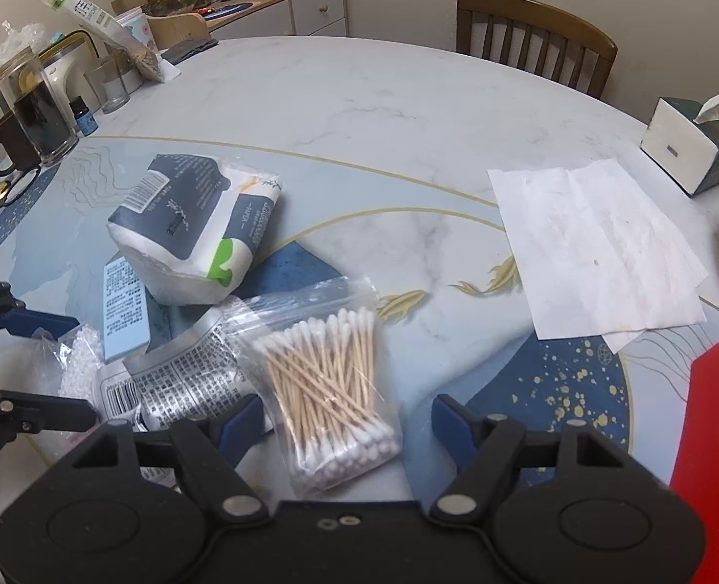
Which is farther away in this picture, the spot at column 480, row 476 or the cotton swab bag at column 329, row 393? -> cotton swab bag at column 329, row 393
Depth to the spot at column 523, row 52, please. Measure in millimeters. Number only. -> 807
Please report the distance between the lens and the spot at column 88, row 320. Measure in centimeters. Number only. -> 20.4
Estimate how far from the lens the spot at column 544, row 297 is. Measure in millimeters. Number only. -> 198
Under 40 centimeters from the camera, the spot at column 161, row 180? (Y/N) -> Y
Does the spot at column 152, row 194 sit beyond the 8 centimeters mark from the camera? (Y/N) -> Y
